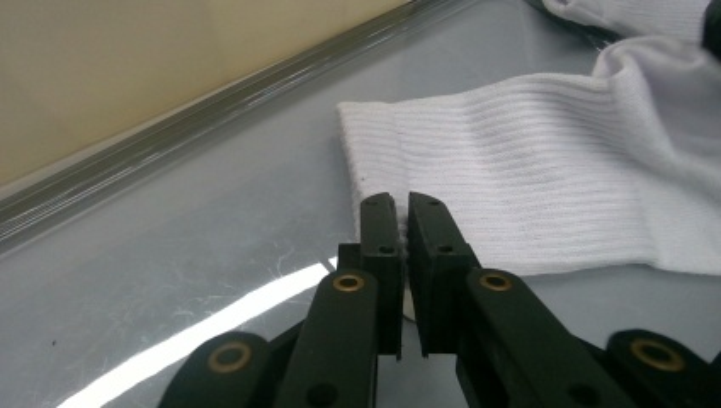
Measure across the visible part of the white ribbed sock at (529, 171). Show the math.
Real span ≈ 5.9 cm
Opposite edges: (529, 75), (529, 272)
Span in the image = 272 − 75 = 197 px
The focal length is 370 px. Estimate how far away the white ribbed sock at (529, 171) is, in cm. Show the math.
Distance from the camera = focal length × real span ÷ span in the image = 370 × 5.9 ÷ 197 = 11.1 cm
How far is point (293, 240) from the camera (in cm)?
12.5
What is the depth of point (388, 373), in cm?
10.3
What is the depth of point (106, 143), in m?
0.13
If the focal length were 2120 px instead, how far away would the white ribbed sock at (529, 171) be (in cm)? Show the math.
Distance from the camera = focal length × real span ÷ span in the image = 2120 × 5.9 ÷ 197 = 63.5 cm
